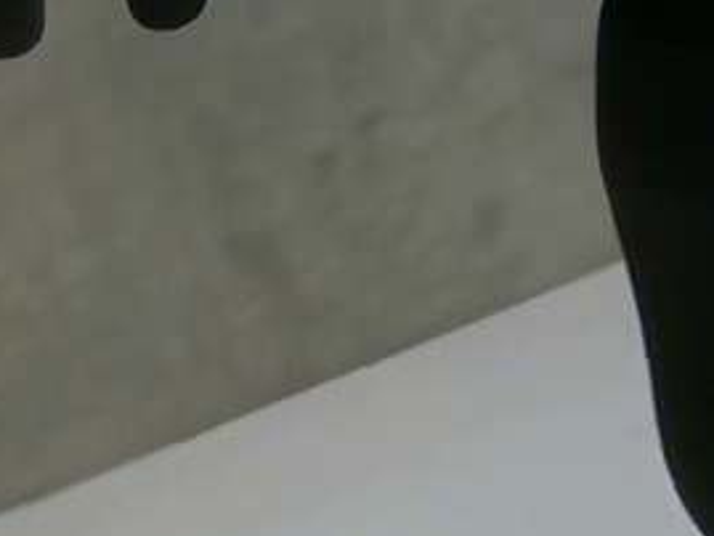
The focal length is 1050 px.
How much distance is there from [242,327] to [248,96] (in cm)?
15.7

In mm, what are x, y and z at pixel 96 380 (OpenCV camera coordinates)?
(-176, 76, 688)

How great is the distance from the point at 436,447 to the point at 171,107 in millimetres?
284

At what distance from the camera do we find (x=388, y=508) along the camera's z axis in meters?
0.53

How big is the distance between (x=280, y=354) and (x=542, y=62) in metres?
0.29

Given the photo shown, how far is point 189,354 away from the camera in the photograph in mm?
717

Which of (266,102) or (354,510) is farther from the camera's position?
(266,102)

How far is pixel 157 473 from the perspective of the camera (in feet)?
2.19

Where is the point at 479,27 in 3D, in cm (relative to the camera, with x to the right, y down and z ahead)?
(8.3, -16.8, 79.0)

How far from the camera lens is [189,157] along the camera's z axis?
2.305 feet

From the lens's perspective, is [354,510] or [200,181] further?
[200,181]

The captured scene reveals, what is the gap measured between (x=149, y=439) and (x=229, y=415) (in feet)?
0.20

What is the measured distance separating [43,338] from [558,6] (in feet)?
1.46

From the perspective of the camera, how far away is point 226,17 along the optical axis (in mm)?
705

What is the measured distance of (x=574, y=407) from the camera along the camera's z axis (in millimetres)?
601

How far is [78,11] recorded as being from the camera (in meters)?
0.66

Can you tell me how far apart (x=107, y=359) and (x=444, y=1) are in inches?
13.55

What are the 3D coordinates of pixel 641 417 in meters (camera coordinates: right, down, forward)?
(0.147, 0.080, 0.566)

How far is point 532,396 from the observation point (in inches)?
25.00

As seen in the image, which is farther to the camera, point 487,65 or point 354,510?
point 487,65

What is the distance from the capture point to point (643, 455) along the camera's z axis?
524 mm
